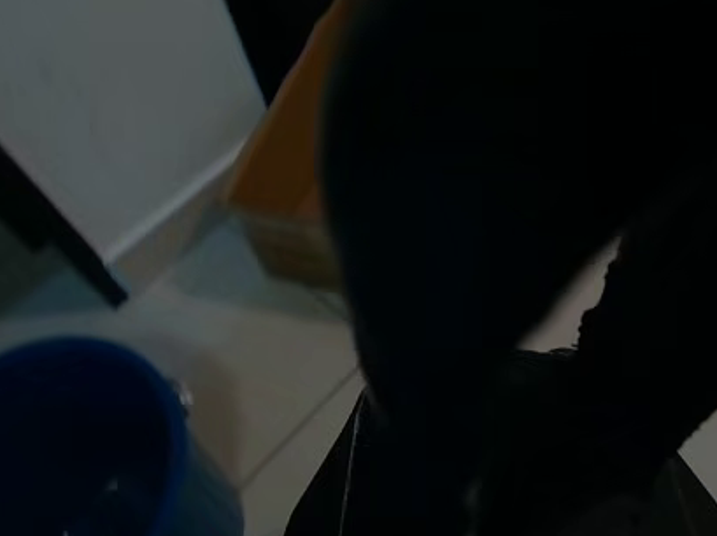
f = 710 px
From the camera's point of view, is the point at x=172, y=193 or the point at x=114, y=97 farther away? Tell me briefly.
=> The point at x=172, y=193 is the more distant one.
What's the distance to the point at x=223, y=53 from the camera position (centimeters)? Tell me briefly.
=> I'd estimate 95.7 centimetres.
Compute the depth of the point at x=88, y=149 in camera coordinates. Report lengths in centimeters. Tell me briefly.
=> Roughly 90.0 centimetres from the viewpoint.
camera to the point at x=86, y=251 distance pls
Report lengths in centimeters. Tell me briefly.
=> The point at x=86, y=251 sits about 97.4 centimetres away.
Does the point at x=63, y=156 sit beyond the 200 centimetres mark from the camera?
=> no
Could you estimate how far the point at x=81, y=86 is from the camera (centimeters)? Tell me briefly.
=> It's 85.5 centimetres away.
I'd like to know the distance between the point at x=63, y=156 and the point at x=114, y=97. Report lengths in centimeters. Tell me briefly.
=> Approximately 9.4 centimetres.
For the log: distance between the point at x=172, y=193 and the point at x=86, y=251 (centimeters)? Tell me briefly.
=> Around 13.8 centimetres.
